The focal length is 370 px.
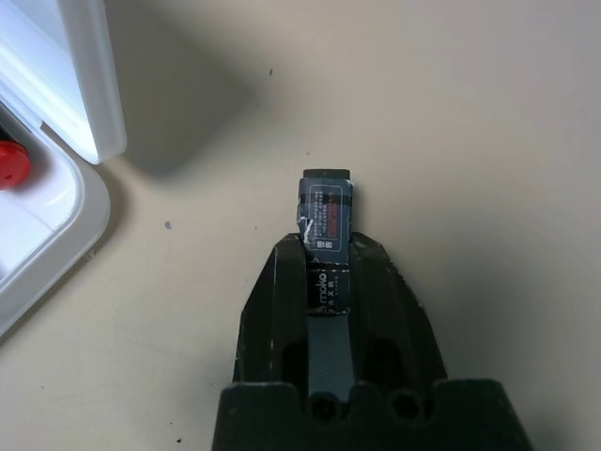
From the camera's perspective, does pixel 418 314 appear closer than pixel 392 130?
Yes

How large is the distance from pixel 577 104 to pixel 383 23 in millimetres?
77

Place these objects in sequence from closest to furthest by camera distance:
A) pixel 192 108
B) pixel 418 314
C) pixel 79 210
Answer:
pixel 418 314 → pixel 79 210 → pixel 192 108

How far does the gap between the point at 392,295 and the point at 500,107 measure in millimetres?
91

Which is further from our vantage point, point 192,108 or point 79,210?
point 192,108

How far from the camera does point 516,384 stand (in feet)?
0.37

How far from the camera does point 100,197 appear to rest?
0.12 m

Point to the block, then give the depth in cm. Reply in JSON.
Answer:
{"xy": [326, 221], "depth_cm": 11.2}

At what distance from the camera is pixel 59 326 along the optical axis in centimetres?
11.8

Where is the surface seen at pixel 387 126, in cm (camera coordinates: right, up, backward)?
(3.3, 3.5, -13.2)

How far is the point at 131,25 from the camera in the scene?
0.14 meters

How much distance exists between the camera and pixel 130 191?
12.8cm

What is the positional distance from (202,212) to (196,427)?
0.07m

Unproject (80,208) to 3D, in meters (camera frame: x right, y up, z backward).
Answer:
(-0.066, 0.005, -0.113)

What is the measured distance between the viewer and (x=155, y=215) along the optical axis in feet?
0.41

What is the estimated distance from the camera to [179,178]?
0.423 feet

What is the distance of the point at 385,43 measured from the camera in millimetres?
140
